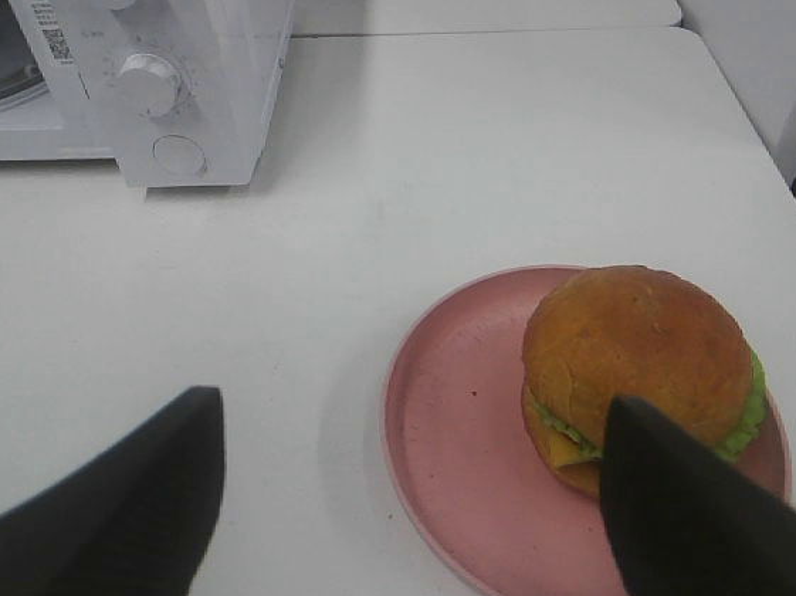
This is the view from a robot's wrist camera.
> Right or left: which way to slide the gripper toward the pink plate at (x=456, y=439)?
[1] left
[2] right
2
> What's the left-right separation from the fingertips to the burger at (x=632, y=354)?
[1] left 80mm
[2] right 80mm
2
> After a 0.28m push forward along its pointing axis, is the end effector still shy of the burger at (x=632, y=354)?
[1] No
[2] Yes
1
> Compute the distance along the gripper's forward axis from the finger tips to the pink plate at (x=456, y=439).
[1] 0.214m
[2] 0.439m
1
